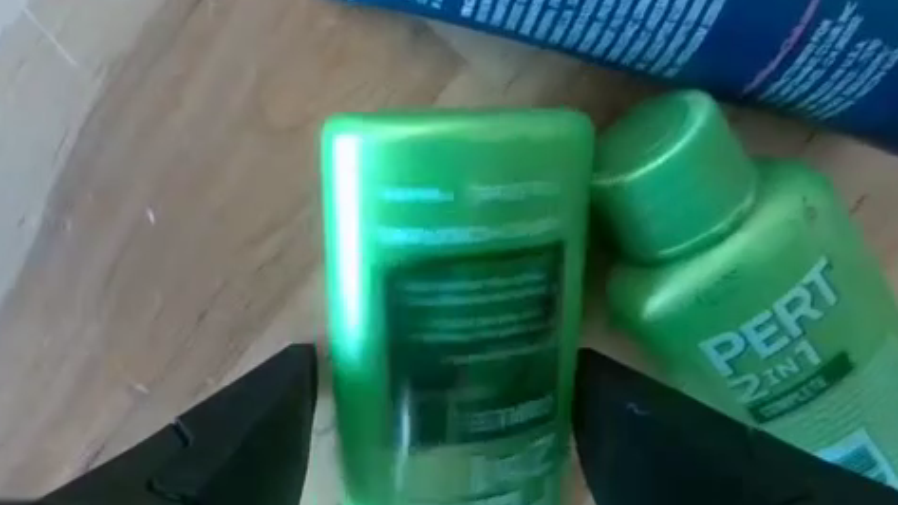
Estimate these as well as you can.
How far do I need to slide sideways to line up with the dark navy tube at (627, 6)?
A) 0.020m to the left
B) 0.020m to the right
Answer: B
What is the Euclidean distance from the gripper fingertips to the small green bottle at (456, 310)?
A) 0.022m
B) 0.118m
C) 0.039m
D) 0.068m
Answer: C
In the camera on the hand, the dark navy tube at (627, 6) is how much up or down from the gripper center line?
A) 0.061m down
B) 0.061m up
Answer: B
